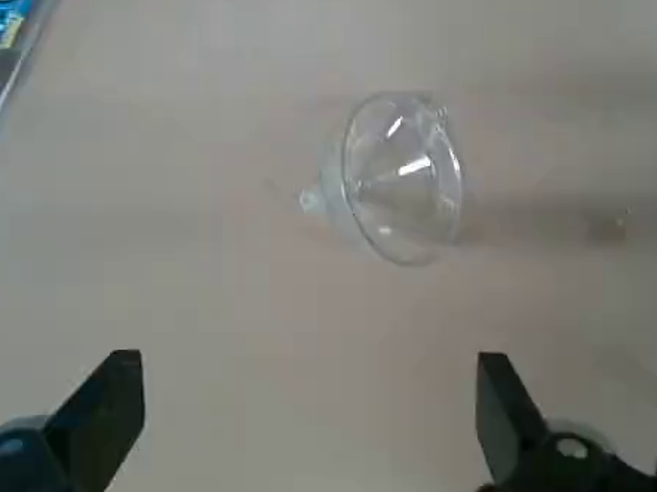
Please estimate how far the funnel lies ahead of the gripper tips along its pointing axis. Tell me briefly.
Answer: Along the tool axis, the funnel sits beyond the tool tip by 26.9 centimeters.
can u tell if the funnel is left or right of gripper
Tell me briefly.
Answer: The lateral correction needed for the funnel is to the right.
